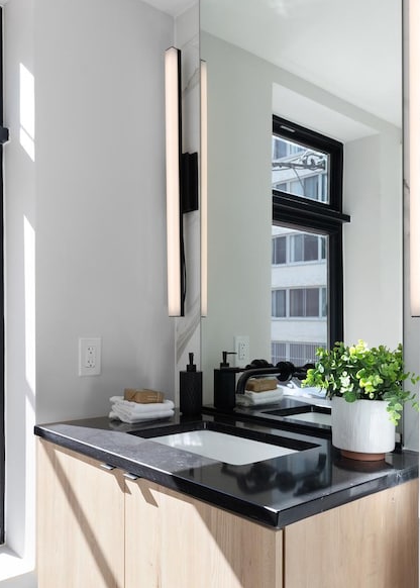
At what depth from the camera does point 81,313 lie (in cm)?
194

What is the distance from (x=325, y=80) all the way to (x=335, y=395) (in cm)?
92

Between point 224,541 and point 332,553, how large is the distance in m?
0.21

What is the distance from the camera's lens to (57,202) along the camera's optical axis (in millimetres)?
1901

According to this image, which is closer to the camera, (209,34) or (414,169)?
(414,169)

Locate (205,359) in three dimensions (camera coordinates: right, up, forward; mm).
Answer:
(-17, -237, 2071)

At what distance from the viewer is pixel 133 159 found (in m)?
2.14

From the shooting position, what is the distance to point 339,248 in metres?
1.65

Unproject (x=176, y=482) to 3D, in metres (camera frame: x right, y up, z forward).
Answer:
(-0.07, -0.40, 1.19)

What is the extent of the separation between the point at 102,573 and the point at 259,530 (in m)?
0.63

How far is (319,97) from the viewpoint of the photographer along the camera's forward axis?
174cm

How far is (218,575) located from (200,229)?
1299 mm

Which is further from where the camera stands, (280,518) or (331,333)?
(331,333)

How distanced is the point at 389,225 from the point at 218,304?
70 cm

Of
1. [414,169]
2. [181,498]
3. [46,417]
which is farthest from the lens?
[46,417]

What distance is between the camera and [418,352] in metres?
1.49

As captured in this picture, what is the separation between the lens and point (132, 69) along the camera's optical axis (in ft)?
7.09

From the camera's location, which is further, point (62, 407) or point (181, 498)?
point (62, 407)

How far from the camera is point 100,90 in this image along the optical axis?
206 centimetres

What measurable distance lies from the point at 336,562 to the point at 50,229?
1.31 metres

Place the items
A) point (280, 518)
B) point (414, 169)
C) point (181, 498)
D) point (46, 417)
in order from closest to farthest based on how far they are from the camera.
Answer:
1. point (280, 518)
2. point (181, 498)
3. point (414, 169)
4. point (46, 417)

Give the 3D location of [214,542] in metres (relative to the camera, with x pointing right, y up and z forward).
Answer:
(0.01, -0.49, 1.11)

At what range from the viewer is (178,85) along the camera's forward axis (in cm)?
217
